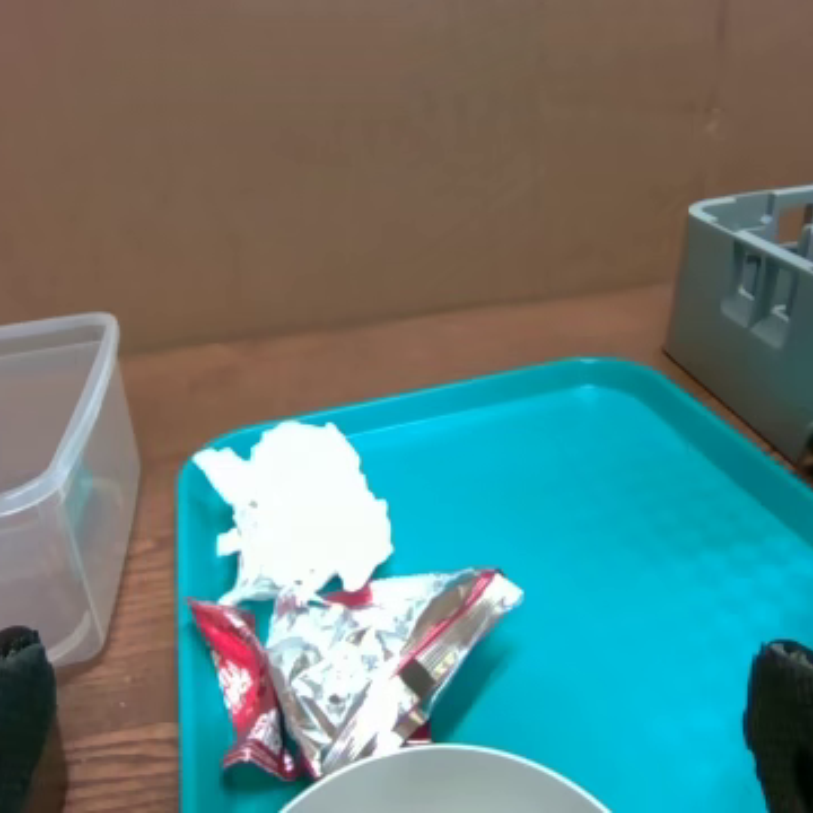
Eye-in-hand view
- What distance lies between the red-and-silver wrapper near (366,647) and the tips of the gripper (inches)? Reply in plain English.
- The straight-line distance between the gripper tips and the red-and-silver wrapper near (366,647) is 7.5 inches.
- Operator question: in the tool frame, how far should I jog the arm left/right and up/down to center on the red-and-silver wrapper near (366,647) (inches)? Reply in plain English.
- To center the red-and-silver wrapper near (366,647) on the tool axis, the gripper moves 0.5 inches left and 5.1 inches down.
